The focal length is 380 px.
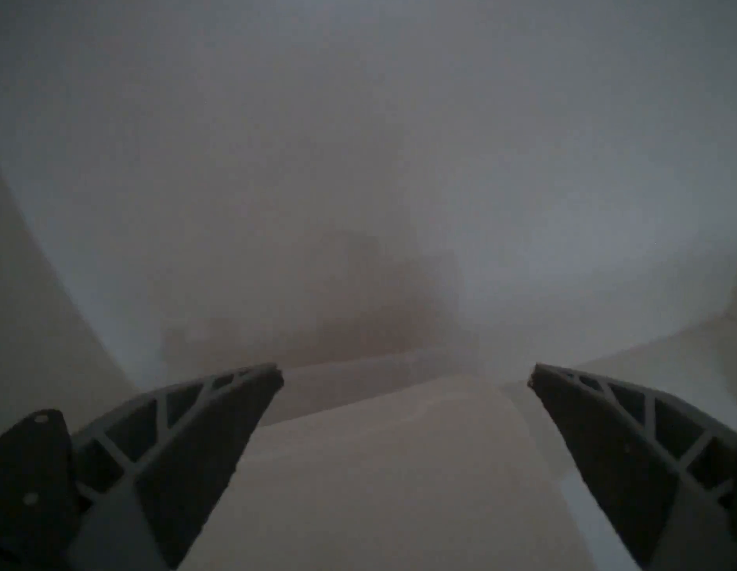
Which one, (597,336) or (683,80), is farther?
(597,336)

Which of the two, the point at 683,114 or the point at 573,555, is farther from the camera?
the point at 683,114

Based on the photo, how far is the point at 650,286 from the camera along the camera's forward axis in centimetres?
51.3

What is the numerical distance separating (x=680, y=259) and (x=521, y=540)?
50.3cm

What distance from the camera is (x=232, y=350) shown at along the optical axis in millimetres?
523

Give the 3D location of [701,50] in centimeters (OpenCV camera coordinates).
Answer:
(39.1, -27.7, 33.7)

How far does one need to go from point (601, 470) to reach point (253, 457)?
0.29m

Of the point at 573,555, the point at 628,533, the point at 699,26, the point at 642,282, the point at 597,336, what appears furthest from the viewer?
the point at 597,336

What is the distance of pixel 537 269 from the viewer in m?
0.48

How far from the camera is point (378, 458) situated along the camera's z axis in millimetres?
278

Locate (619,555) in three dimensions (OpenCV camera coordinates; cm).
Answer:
(26.1, 29.4, 34.1)

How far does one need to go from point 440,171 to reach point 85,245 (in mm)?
420

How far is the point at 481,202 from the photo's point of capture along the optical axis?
0.43m

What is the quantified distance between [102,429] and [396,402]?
0.872ft

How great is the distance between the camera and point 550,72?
1.170ft

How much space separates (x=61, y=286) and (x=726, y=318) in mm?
1022

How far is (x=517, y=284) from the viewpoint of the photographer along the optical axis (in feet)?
1.63

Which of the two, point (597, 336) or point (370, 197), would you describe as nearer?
point (370, 197)

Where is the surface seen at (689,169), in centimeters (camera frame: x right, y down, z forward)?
(42.1, -15.1, 41.7)

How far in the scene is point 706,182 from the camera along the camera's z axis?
42.7 centimetres

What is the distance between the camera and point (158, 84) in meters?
0.35

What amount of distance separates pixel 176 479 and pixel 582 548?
24.1 centimetres

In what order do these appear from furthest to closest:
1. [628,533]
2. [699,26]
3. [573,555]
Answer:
[699,26], [573,555], [628,533]
